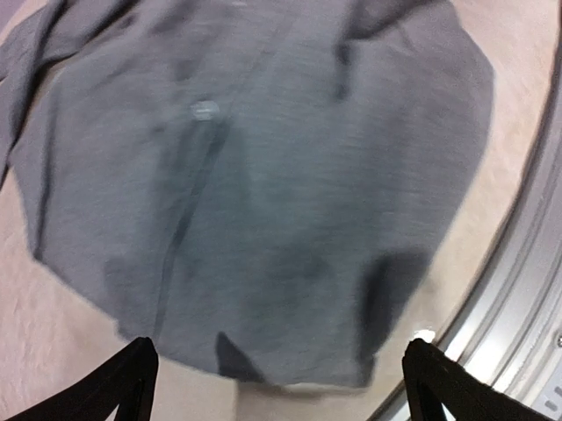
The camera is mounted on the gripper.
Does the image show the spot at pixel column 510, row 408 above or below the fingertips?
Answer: below
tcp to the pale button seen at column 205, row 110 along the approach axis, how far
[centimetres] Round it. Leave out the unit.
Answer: 11
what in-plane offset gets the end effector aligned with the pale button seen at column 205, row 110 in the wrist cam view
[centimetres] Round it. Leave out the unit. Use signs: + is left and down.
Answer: (4, -7)
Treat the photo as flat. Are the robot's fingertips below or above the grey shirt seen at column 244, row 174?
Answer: below
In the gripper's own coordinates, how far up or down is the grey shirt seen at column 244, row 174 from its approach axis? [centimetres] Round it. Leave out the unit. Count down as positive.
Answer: -3
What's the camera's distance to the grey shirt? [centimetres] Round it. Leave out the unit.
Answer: 16
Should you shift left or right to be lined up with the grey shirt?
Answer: left
